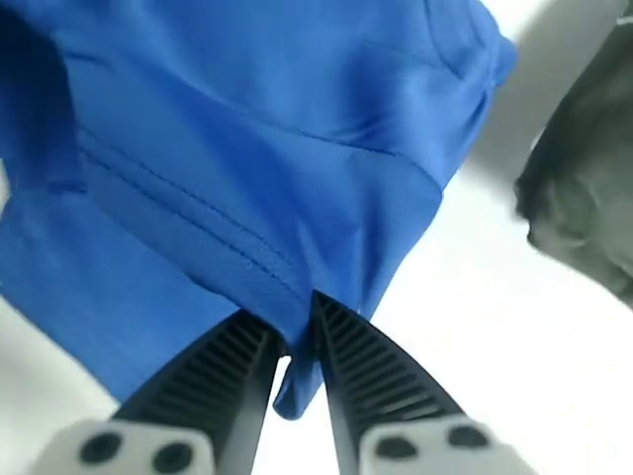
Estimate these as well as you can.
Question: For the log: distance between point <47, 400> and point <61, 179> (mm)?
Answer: About 97 millimetres, straight-line.

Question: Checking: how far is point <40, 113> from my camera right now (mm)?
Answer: Roughly 174 millimetres.

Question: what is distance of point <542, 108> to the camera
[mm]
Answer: Around 216 millimetres.

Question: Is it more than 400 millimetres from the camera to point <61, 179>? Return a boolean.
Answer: false

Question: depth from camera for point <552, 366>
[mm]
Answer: Looks like 238 millimetres.

